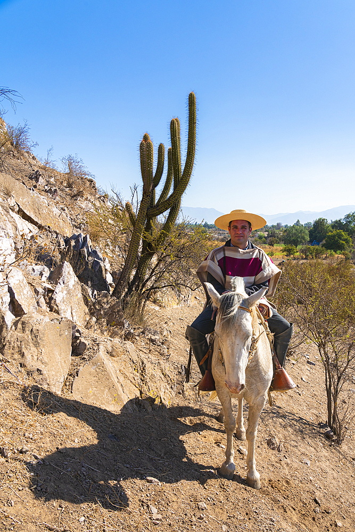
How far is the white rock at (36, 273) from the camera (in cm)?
473.8
